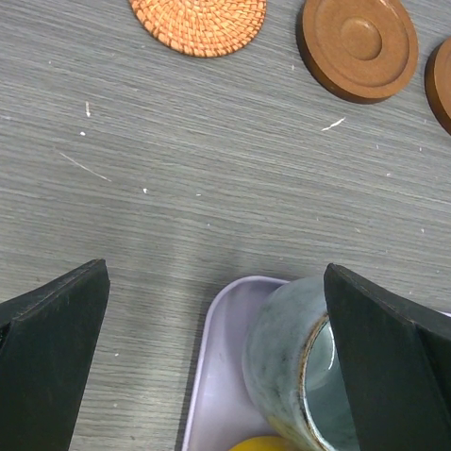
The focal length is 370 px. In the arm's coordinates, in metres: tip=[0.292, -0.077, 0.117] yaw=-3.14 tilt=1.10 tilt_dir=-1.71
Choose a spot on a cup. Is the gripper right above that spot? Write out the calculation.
Cup: at (292, 376)
Where the gripper would land: (176, 283)
Error right in the picture ≈ 0.043 m
Error up in the picture ≈ -0.046 m
Picture right, in the arm's axes = (cos(yaw), sin(yaw)) = (cos(-3.14), sin(-3.14)) = (-1.000, -0.002)
Picture up, in the arm's axes = (-sin(yaw), cos(yaw)) = (0.002, -1.000)
Move = error right × picture right + error up × picture up = 0.043 × (-1.000, -0.002) + (-0.046) × (0.002, -1.000) = (-0.043, 0.046) m
New position = tip + move = (0.292, -0.077) + (-0.043, 0.046) = (0.249, -0.031) m
Length of the move = √((-0.043)² + 0.046²) = 0.063 m
Lined up (within 0.02 m)? 0.063 ≥ 0.02, so no
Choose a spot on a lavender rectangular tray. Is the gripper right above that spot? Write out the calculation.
Lavender rectangular tray: at (224, 419)
Where the gripper would land: (176, 283)
Error right in the picture ≈ 0.035 m
Error up in the picture ≈ -0.087 m
Picture right, in the arm's axes = (cos(yaw), sin(yaw)) = (cos(-3.14), sin(-3.14)) = (-1.000, -0.002)
Picture up, in the arm's axes = (-sin(yaw), cos(yaw)) = (0.002, -1.000)
Move = error right × picture right + error up × picture up = 0.035 × (-1.000, -0.002) + (-0.087) × (0.002, -1.000) = (-0.035, 0.087) m
New position = tip + move = (0.292, -0.077) + (-0.035, 0.087) = (0.257, 0.010) m
Length of the move = √((-0.035)² + 0.087²) = 0.094 m
Lined up (within 0.02 m)? 0.094 ≥ 0.02, so no
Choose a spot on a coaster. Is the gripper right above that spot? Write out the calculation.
Coaster: at (208, 28)
Where the gripper would land: (176, 283)
Error right in the picture ≈ 0.016 m
Error up in the picture ≈ 0.187 m
Picture right, in the arm's axes = (cos(yaw), sin(yaw)) = (cos(-3.14), sin(-3.14)) = (-1.000, -0.002)
Picture up, in the arm's axes = (-sin(yaw), cos(yaw)) = (0.002, -1.000)
Move = error right × picture right + error up × picture up = 0.016 × (-1.000, -0.002) + 0.187 × (0.002, -1.000) = (-0.016, -0.187) m
New position = tip + move = (0.292, -0.077) + (-0.016, -0.187) = (0.276, -0.264) m
Length of the move = √((-0.016)² + (-0.187)²) = 0.188 m
Lined up (within 0.02 m)? 0.188 ≥ 0.02, so no
